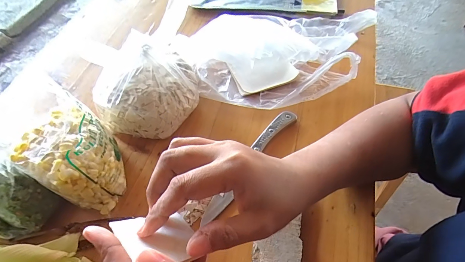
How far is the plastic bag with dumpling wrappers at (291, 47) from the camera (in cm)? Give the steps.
Endpoints: (176, 45), (357, 39)
Physical size: about 28.8 cm
Apparent size = sqrt((357 - 176)^2 + (45 - 39)^2) = 181 px
Focal length: about 260 px
Depth = focal length * physical size / apparent size = 260 * 28.8 / 181 = 41.4 cm
